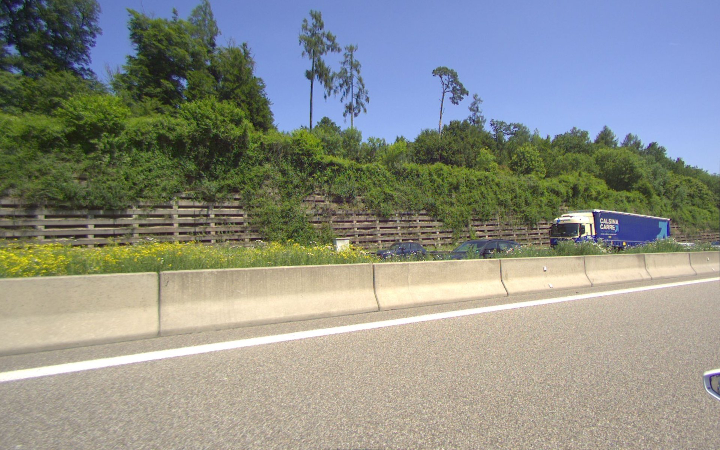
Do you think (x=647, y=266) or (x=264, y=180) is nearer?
(x=647, y=266)

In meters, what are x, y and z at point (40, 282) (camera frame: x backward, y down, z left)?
(-4.44, 0.63, 3.87)

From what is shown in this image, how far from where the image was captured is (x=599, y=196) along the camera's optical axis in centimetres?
5653

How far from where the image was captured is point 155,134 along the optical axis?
26244mm

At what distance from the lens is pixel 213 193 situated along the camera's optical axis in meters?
27.3

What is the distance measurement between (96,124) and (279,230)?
536 inches

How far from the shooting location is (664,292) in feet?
29.6

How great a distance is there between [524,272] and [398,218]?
88.2ft

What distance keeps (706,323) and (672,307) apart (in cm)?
112

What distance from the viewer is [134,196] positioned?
80.7 feet

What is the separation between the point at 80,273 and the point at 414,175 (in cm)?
3503

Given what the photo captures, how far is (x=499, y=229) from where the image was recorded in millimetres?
42768

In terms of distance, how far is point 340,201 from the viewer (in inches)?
1297

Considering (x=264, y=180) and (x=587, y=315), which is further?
(x=264, y=180)

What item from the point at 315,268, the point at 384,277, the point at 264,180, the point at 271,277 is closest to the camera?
the point at 271,277

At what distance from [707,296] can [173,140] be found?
96.6 ft

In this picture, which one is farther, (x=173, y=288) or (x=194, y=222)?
(x=194, y=222)

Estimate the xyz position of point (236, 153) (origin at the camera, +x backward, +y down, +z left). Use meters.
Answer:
(-28.90, -5.56, 9.86)

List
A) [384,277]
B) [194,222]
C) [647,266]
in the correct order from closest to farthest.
[384,277] → [647,266] → [194,222]

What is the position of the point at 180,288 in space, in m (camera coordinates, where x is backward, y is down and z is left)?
(-5.23, 0.83, 2.59)

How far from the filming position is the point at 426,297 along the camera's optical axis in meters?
7.30

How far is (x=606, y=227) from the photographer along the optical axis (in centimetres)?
3216

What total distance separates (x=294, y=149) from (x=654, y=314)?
2820 cm
